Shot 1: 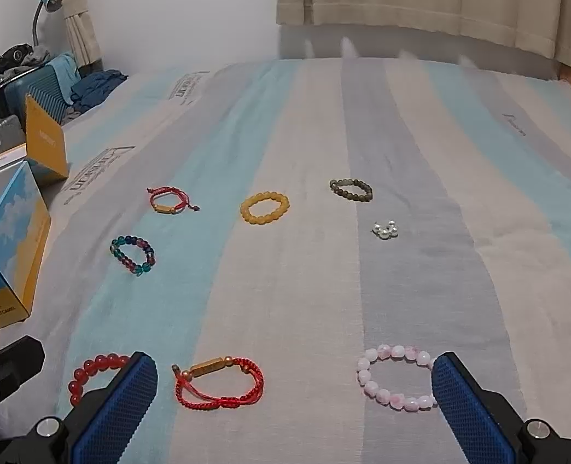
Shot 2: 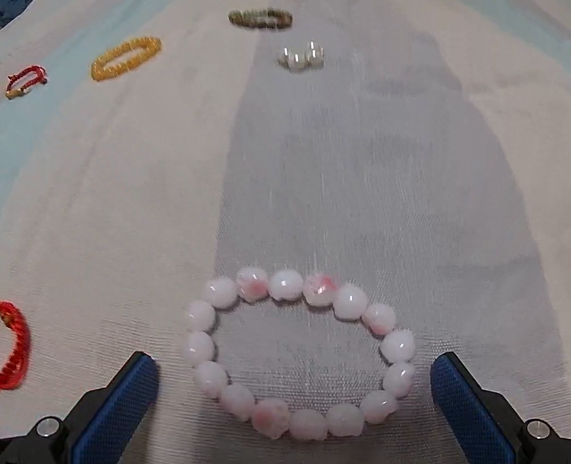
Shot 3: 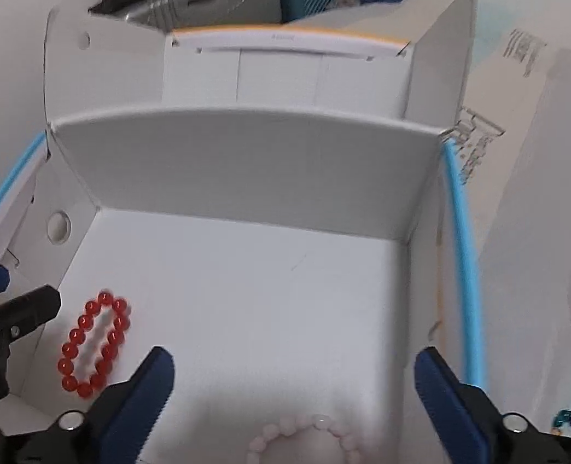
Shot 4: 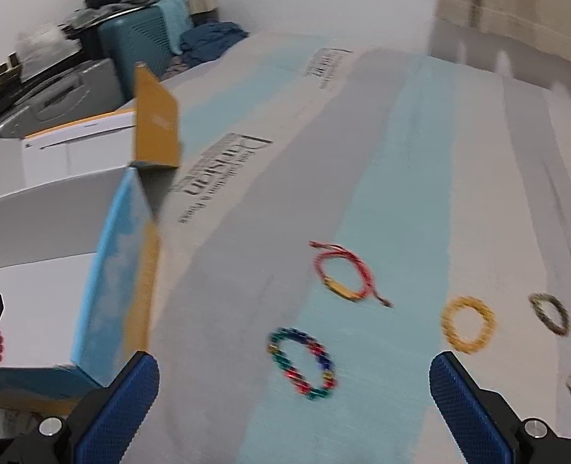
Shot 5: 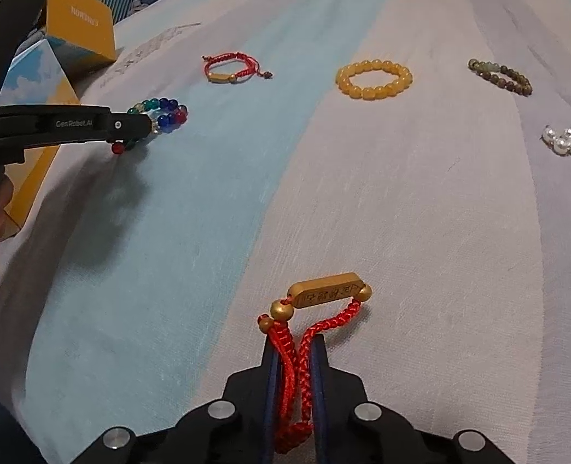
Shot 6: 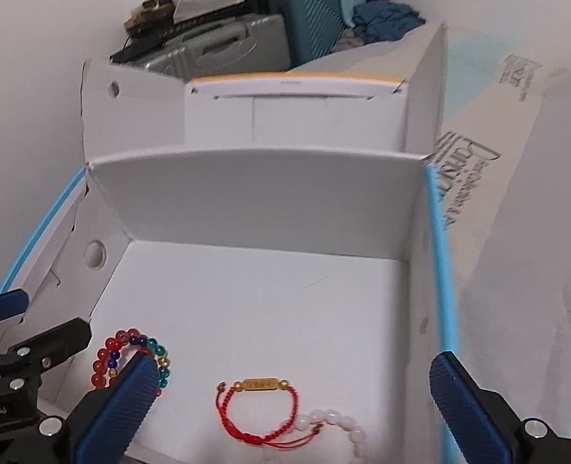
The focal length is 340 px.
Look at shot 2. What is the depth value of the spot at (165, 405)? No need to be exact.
approx. 98 mm
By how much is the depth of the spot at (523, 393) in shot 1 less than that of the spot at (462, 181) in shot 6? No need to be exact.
193 mm
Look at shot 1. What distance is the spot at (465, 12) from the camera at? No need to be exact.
approx. 897 mm
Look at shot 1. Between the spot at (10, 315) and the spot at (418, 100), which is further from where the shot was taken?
the spot at (418, 100)
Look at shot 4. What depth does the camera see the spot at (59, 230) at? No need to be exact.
approx. 371 mm
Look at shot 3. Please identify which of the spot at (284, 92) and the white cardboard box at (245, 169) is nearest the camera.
the white cardboard box at (245, 169)
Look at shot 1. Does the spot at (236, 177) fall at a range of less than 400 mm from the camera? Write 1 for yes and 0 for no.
0
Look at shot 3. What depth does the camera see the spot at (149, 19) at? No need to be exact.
approx. 537 mm
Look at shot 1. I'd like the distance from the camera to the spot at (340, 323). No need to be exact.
approx. 292 mm
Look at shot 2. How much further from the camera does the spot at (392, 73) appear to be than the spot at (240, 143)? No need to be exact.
approx. 36 mm
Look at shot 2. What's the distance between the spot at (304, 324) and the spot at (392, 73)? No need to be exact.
approx. 175 mm
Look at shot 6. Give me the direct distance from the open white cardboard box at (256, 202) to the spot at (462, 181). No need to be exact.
approx. 282 mm
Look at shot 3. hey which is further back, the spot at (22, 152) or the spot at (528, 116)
the spot at (528, 116)
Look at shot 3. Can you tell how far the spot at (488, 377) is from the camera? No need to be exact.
approx. 206 mm
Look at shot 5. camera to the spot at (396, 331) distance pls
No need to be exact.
approx. 132 mm
